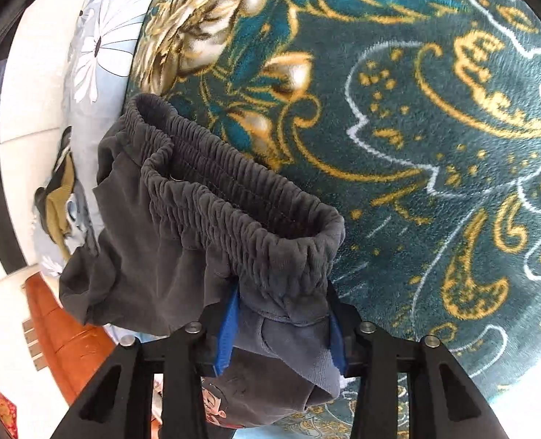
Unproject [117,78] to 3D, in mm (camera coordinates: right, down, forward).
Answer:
(-195, -180, 192)

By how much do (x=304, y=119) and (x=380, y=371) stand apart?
0.111m

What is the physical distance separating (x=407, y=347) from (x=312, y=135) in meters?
0.102

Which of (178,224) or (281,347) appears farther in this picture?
(178,224)

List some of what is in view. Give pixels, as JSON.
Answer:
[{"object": "elastic waistband", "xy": [242, 211]}]

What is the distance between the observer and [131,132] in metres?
0.148

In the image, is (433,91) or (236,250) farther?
(236,250)

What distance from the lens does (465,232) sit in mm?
70

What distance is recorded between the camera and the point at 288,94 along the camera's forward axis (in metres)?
0.104

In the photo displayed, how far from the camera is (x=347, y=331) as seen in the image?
2.86 inches

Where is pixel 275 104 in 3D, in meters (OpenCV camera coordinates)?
(0.002, -0.062, 0.110)

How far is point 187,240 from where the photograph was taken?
0.426 ft

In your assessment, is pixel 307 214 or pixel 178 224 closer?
pixel 307 214

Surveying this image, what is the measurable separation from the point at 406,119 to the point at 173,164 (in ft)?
0.472

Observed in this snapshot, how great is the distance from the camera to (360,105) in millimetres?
84

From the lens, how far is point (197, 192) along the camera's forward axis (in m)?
0.116

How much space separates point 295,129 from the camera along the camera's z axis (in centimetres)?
10.7

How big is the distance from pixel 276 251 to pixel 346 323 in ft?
0.136
